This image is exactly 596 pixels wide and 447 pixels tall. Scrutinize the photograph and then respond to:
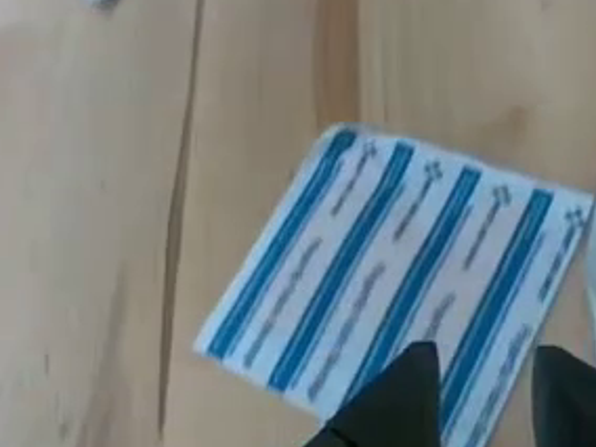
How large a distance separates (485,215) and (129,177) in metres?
0.088

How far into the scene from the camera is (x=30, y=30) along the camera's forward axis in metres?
0.213

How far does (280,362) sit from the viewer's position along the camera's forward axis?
13.6cm

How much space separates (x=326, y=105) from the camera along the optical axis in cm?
15.9

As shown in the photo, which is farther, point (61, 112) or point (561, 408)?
point (61, 112)

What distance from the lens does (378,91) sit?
0.155 metres

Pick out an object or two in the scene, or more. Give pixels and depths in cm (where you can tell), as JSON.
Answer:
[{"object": "blue-striped strip", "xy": [387, 280], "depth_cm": 13.4}, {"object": "striped strip", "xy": [452, 427]}]

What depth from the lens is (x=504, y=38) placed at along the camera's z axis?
0.483 feet

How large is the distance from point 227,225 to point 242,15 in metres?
0.060

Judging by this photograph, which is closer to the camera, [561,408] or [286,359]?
[561,408]

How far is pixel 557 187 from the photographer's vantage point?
0.128m

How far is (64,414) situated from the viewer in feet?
0.496

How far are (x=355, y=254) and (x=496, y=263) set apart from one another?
0.095 ft

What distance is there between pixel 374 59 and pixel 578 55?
46 mm

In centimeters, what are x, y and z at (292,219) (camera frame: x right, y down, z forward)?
(0.0, -0.1, 14.9)

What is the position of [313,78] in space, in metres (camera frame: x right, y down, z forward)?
(0.004, -0.034, 0.164)

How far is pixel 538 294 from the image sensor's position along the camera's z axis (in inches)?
4.73

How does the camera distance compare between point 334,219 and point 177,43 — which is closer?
point 334,219
